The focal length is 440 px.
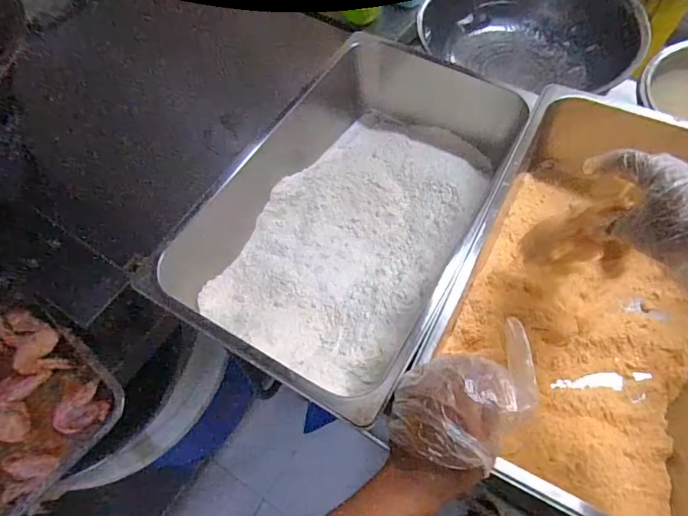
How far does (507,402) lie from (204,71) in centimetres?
70.8

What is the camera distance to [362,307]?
23.52 inches

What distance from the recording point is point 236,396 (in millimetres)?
1279

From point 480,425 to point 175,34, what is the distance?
743mm

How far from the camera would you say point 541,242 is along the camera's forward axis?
529 millimetres

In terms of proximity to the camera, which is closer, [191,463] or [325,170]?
[325,170]

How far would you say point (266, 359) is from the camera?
0.468m

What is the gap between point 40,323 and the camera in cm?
60.8

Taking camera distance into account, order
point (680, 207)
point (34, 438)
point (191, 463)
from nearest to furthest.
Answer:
point (680, 207), point (34, 438), point (191, 463)

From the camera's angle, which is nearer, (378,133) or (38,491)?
(38,491)

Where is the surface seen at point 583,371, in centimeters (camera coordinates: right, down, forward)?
(32.4, 15.3, 57.4)

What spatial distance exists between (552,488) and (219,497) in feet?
3.570

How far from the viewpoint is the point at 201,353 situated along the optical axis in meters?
0.837

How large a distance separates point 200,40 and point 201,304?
18.29 inches

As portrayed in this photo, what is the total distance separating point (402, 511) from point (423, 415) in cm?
8.3

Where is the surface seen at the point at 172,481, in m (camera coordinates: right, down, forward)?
(-0.451, 0.588, 1.166)

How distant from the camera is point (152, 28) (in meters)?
0.716

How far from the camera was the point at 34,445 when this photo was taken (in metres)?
0.548

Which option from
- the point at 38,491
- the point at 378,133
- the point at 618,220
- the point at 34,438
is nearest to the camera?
the point at 618,220

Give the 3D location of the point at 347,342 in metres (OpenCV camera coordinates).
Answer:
(0.005, 0.110, 0.569)

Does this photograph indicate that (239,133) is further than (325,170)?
Yes

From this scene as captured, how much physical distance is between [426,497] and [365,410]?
0.313 feet

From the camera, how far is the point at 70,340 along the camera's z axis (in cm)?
58.0
